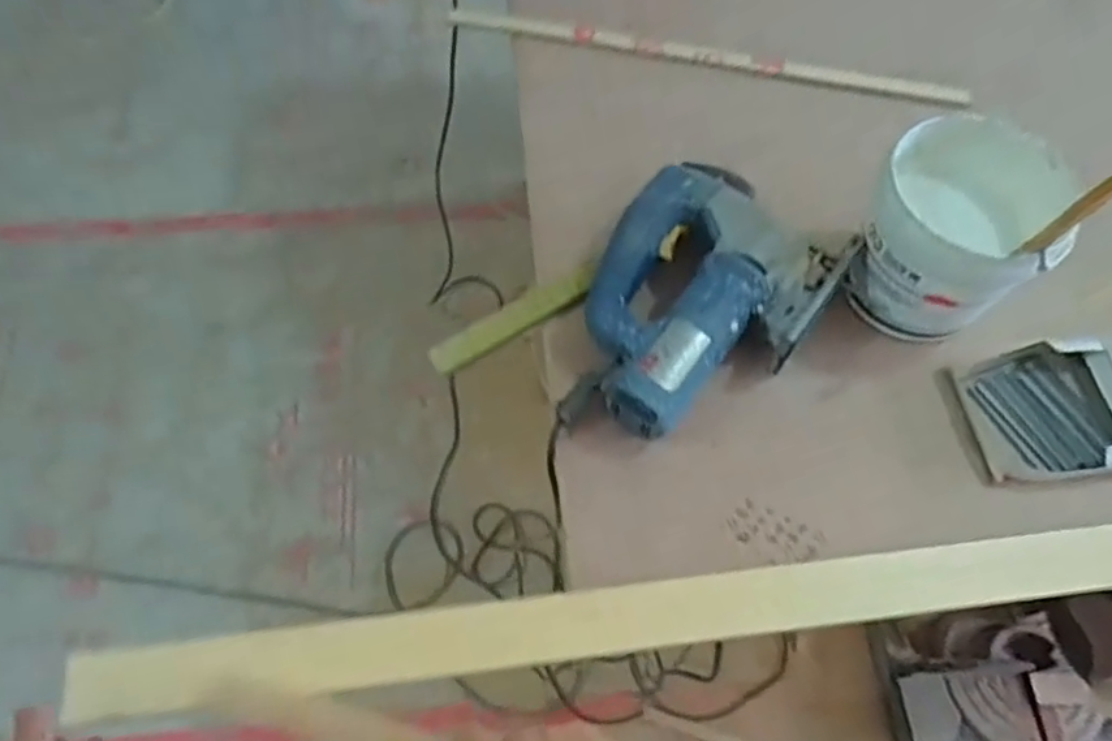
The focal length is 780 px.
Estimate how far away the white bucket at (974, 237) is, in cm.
71.7
